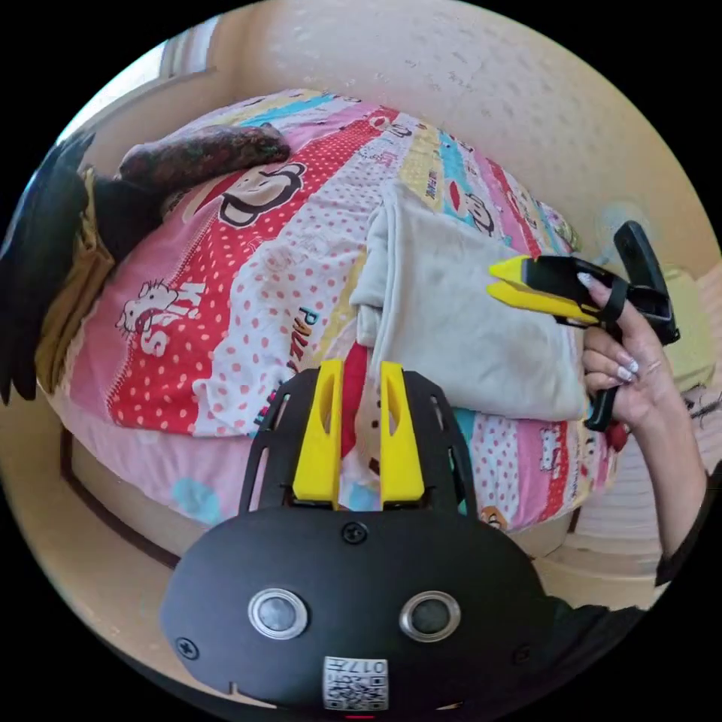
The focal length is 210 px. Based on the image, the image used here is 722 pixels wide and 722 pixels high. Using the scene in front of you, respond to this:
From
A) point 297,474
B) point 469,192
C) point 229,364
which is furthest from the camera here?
point 469,192

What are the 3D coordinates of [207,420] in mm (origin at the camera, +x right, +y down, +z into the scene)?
(-146, 48, 164)

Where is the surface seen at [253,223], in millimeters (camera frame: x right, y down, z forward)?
(-165, -217, 249)

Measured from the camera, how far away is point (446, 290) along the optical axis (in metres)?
0.240

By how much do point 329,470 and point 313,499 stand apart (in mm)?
12

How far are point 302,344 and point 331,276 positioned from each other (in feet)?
0.328

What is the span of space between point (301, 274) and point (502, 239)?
0.602 m

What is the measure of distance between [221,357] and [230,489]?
13.2cm

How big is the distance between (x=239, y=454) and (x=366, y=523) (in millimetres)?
178

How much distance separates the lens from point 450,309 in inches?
9.38

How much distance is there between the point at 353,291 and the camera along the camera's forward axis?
0.780ft

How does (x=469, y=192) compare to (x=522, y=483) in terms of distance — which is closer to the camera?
(x=522, y=483)

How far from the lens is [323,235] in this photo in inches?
10.45

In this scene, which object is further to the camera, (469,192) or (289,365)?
(469,192)

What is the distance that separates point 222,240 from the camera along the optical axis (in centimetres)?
22.5

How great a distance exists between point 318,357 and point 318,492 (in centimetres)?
17.0

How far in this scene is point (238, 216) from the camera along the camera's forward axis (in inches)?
9.53

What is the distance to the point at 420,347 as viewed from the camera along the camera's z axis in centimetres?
22.8

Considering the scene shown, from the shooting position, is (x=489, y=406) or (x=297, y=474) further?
(x=489, y=406)

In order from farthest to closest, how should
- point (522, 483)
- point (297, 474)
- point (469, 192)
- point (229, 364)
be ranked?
point (469, 192)
point (522, 483)
point (229, 364)
point (297, 474)

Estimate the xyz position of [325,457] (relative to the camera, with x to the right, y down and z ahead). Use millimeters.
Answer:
(-14, 32, 72)

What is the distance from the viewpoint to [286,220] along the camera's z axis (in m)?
0.263

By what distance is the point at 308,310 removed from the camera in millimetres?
234
